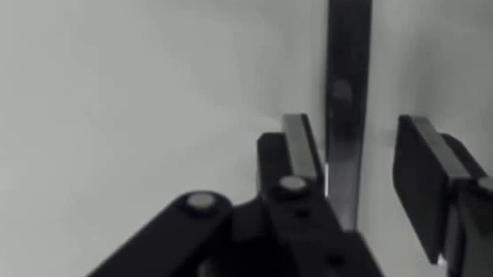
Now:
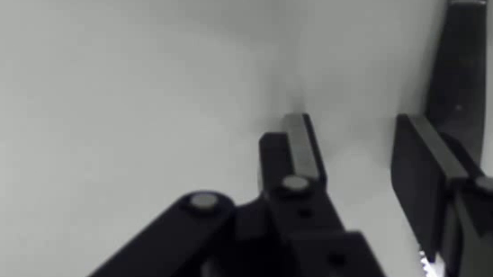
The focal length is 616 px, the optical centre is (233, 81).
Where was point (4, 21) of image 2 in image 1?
out of view
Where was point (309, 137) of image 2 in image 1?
on the gripper
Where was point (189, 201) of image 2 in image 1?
on the gripper
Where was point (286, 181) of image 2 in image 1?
on the gripper
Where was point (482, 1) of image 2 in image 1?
out of view
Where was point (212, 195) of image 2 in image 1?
on the gripper
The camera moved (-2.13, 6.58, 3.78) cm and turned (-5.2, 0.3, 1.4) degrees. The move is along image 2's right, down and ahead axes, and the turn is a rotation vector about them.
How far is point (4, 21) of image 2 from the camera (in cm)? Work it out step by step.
In image 1: out of view, so can't triangulate
Depth by eye ≈ 16.3 cm
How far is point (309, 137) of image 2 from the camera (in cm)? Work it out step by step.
In image 1: it moves with the camera, so can't triangulate
Depth by eye ≈ 15.3 cm
